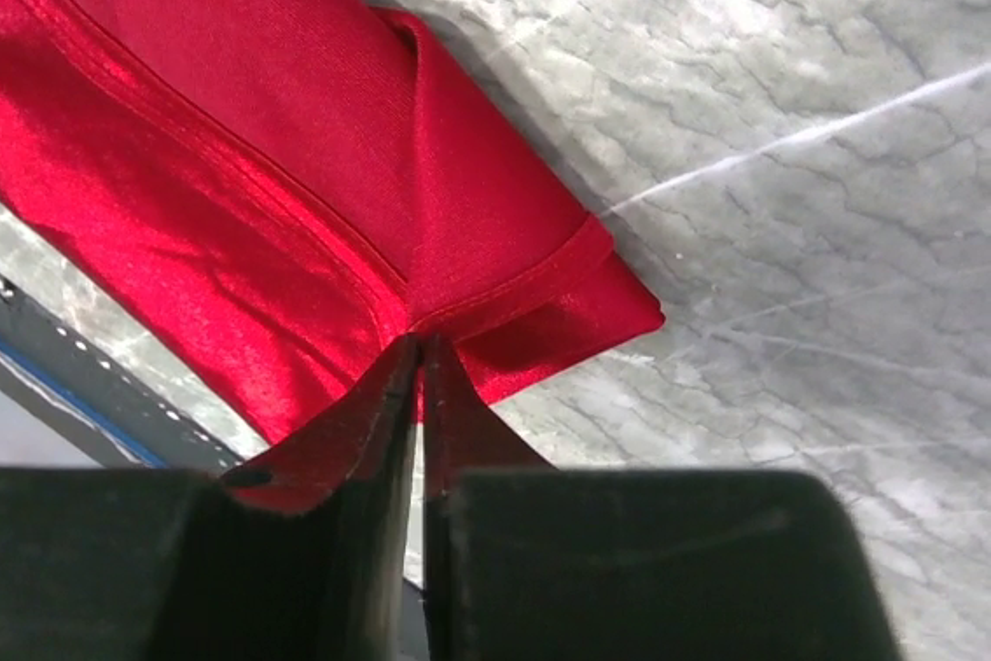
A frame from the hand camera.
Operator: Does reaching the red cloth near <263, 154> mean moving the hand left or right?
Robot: left
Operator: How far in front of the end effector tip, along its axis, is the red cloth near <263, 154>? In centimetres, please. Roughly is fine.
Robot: 5 cm
